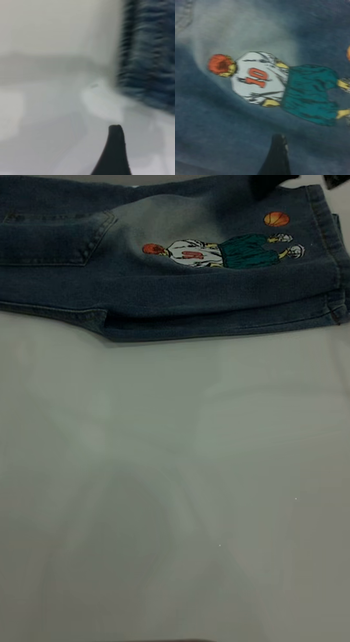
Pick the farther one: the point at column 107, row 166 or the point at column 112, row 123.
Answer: the point at column 112, row 123
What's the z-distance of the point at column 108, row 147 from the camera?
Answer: approximately 3.9 in
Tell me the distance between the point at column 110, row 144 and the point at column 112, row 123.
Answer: approximately 7.6 in
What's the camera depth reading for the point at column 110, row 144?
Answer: approximately 4.0 in
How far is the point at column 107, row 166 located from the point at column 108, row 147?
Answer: approximately 0.6 in
